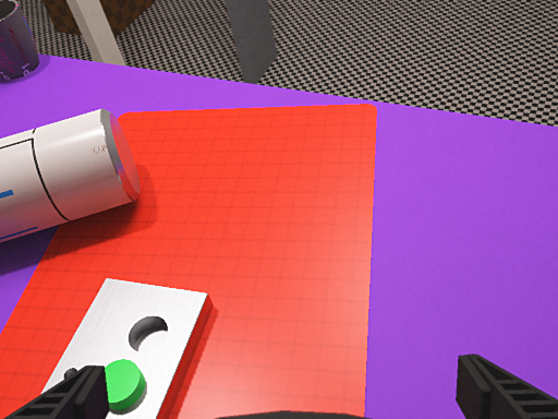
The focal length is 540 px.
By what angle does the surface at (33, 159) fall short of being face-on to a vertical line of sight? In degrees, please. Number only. 31
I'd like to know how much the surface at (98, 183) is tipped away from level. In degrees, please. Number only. 78
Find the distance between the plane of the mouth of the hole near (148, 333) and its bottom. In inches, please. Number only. 0.4
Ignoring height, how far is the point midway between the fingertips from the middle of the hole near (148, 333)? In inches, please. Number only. 4.9
